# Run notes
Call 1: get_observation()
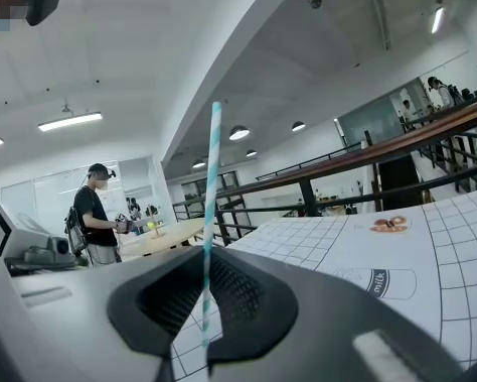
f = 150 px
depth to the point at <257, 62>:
282 centimetres
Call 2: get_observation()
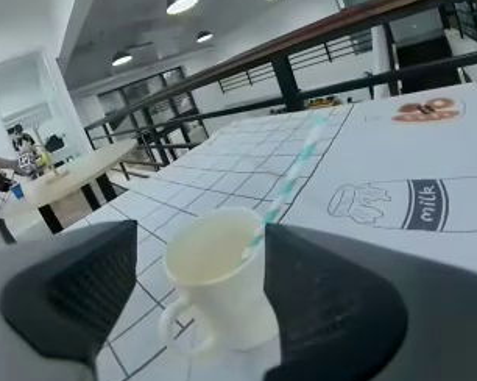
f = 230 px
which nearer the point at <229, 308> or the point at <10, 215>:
the point at <229, 308>
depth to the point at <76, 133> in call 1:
209 centimetres
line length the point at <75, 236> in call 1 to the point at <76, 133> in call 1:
311 centimetres
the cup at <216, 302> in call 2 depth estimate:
16 centimetres
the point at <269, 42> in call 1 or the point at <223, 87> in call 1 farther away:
the point at <223, 87> in call 1
